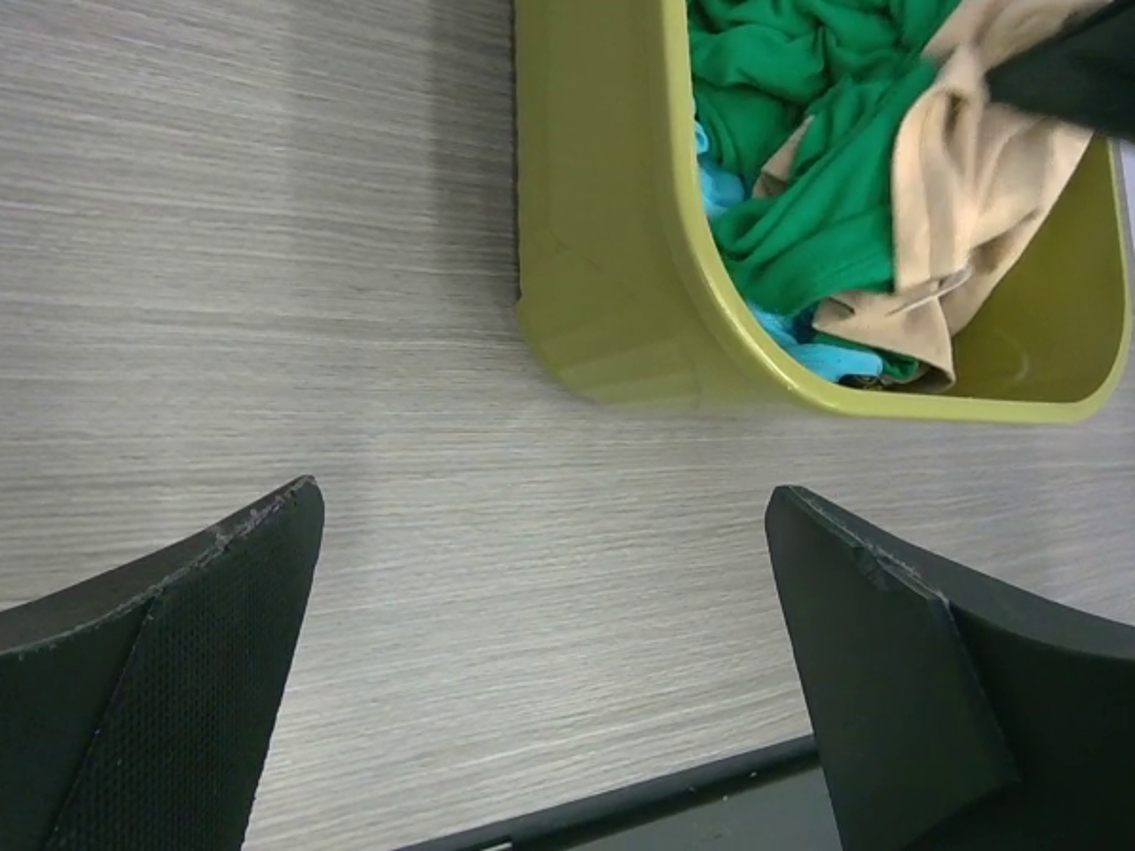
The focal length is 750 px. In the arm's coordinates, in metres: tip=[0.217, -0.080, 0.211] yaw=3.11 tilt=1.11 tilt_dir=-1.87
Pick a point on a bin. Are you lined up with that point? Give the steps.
Bin: pixel (634, 314)
Going straight down, the gripper lands at: (332, 508)
Gap right in the picture ≈ 0.081 m
Gap up in the picture ≈ 0.070 m
Picture right, in the arm's axes = (cos(yaw), sin(yaw)) = (cos(3.11), sin(3.11)) = (-1.000, 0.032)
Picture up, in the arm's axes = (-sin(yaw), cos(yaw)) = (-0.032, -1.000)
Move = gap right × picture right + gap up × picture up = 0.081 × (-1.000, 0.032) + 0.070 × (-0.032, -1.000) = (-0.083, -0.067) m
Target = tip + move = (0.217, -0.080) + (-0.083, -0.067) = (0.134, -0.147) m
Length of the move = √((-0.083)² + (-0.067)²) = 0.107 m
Lined up (within 0.02 m)? 0.107 ≥ 0.02, so no
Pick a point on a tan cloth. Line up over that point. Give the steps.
Tan cloth: pixel (980, 171)
Going straight down, the gripper lands at: (332, 508)
Gap right in the picture ≈ 0.214 m
Gap up in the picture ≈ 0.134 m
Picture right, in the arm's axes = (cos(yaw), sin(yaw)) = (cos(3.11), sin(3.11)) = (-1.000, 0.032)
Picture up, in the arm's axes = (-sin(yaw), cos(yaw)) = (-0.032, -1.000)
Move = gap right × picture right + gap up × picture up = 0.214 × (-1.000, 0.032) + 0.134 × (-0.032, -1.000) = (-0.218, -0.127) m
Target = tip + move = (0.217, -0.080) + (-0.218, -0.127) = (-0.001, -0.207) m
Length of the move = √((-0.218)² + (-0.127)²) = 0.252 m
Lined up already (within 0.02 m)? 0.252 ≥ 0.02, so no
